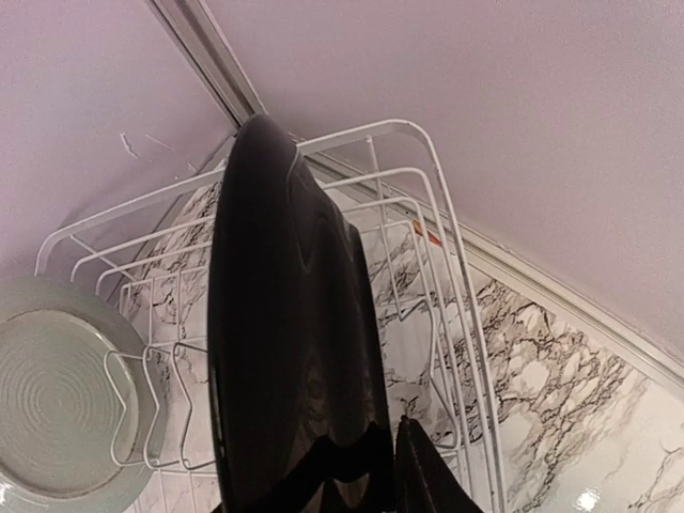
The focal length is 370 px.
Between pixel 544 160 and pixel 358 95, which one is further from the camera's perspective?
pixel 358 95

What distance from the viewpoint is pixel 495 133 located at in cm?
19.9

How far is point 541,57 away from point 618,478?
0.292 meters

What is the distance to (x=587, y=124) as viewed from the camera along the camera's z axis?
145mm

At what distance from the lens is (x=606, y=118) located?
0.133 m

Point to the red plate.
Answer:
(289, 310)

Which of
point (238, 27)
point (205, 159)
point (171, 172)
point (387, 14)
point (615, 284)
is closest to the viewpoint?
point (387, 14)

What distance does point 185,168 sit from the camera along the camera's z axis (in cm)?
37.2

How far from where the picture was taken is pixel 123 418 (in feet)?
0.733

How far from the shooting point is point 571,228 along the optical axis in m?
0.211

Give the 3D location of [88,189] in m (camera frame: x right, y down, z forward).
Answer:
(-0.226, -0.060, 0.286)

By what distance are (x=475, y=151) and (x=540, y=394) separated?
18.0 centimetres

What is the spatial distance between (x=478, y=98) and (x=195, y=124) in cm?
28.6

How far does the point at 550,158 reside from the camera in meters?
0.182

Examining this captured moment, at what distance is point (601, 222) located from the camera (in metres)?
0.187

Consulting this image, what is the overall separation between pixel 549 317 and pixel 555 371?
0.041 metres

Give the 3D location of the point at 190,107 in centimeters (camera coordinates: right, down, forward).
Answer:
(-14.5, -14.9, 33.6)

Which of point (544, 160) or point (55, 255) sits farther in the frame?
point (55, 255)
